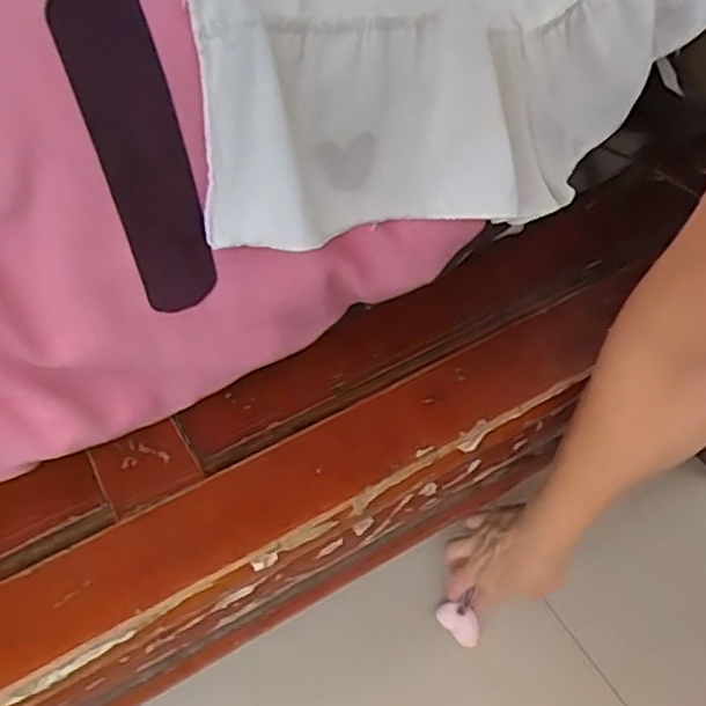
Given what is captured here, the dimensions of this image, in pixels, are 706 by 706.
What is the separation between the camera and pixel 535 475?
587mm

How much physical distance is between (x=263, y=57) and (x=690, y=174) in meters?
0.43

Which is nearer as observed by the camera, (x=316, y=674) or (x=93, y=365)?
(x=93, y=365)

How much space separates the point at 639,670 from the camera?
72.8 centimetres

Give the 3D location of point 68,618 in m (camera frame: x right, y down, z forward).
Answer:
(-0.144, 0.135, 0.376)

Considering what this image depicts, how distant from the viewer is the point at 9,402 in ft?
1.12

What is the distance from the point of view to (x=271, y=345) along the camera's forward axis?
16.86 inches

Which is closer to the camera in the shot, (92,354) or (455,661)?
(92,354)

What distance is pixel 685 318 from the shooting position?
0.34 metres

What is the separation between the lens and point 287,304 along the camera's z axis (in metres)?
0.39

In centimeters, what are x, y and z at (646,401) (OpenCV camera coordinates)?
(15.2, 2.5, 38.3)

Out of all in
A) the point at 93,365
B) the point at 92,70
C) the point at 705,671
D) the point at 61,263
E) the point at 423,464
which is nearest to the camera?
the point at 92,70

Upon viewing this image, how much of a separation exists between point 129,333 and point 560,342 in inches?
11.15

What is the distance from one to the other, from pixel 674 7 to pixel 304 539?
41.0 centimetres

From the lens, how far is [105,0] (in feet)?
0.94

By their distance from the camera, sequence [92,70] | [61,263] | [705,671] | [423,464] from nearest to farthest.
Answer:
[92,70] → [61,263] → [423,464] → [705,671]

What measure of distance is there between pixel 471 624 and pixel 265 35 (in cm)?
54.0

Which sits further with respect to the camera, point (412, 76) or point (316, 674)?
point (316, 674)

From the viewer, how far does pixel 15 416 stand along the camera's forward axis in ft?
1.15

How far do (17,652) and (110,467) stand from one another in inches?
4.24

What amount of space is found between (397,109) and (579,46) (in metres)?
0.15

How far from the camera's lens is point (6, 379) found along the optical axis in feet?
1.09

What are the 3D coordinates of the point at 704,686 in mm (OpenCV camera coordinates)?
(341, 325, 720)
